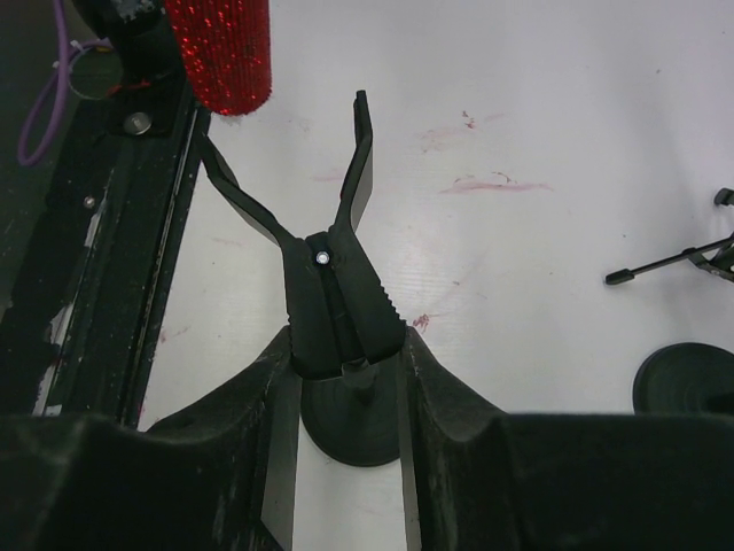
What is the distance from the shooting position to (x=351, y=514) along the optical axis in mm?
343

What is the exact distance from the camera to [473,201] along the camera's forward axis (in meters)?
0.449

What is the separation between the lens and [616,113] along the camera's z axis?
0.490 m

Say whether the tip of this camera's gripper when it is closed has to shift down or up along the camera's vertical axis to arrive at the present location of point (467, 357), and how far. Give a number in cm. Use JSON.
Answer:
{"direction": "down", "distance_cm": 4.9}

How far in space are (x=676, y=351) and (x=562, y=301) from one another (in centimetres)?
9.9

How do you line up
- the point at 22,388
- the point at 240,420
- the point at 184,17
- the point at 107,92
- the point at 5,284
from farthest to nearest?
the point at 107,92, the point at 5,284, the point at 22,388, the point at 184,17, the point at 240,420

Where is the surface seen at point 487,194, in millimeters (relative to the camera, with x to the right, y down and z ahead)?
(118, -84, 452)

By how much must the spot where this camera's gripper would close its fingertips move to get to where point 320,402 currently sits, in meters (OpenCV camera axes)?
(-0.034, 0.081, 0.216)

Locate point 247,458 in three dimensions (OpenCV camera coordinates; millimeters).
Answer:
(-22, 32, 79)

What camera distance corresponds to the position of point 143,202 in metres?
0.453

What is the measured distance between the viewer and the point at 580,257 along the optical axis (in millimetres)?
424

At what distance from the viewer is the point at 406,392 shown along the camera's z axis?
11.7 centimetres

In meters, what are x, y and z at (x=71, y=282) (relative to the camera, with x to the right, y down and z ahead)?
(-0.279, 0.005, 0.417)

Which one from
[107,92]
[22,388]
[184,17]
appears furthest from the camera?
[107,92]

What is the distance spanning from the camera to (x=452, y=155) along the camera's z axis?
1.544 feet

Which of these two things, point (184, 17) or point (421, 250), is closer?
point (184, 17)

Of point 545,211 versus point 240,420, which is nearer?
point 240,420

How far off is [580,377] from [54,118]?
1.968 ft

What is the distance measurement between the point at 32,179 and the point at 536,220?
516 mm

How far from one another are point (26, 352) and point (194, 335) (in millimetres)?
147

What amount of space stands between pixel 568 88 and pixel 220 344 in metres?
0.460

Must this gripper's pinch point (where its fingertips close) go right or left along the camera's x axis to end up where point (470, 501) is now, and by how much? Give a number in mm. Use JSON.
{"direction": "right", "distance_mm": 18}

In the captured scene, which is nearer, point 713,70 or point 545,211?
point 545,211

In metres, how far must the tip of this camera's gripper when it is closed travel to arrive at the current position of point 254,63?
0.126

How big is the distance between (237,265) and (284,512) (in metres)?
0.338

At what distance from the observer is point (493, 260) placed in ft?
1.392

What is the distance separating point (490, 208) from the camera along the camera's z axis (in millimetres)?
446
